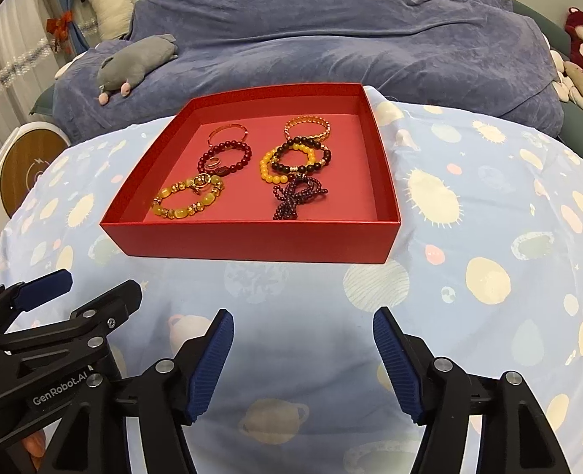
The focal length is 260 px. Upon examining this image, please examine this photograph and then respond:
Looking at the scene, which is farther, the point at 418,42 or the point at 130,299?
the point at 418,42

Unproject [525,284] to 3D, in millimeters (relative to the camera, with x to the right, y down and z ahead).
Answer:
(205, 39, 157)

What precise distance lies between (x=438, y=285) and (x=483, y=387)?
0.12m

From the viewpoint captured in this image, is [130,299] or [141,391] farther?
[130,299]

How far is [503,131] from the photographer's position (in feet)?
0.99

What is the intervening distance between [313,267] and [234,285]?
62 millimetres

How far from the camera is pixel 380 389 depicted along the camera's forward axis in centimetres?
13.7

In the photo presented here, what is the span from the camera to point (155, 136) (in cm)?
37.3

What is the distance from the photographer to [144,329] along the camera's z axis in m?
0.18

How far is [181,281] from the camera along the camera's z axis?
0.658 feet

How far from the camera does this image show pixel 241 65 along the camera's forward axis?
2.372 feet

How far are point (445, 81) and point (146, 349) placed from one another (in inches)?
38.00

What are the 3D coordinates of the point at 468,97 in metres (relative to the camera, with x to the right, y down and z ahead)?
(0.578, -0.475, 0.631)

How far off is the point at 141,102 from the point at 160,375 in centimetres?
105.0

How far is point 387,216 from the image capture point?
179 mm

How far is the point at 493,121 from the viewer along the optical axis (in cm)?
32.2

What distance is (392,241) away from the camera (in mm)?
165

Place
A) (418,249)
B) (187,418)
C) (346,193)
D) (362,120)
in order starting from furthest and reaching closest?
(362,120)
(346,193)
(418,249)
(187,418)

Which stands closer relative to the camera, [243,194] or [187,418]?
[187,418]

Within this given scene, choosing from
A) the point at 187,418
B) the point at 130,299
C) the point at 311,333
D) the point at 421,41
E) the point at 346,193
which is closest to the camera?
the point at 187,418

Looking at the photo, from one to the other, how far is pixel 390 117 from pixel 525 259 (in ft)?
0.74

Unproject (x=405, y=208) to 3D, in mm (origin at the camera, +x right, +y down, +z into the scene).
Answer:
(97, -25, 207)

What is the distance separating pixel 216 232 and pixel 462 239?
0.20 meters
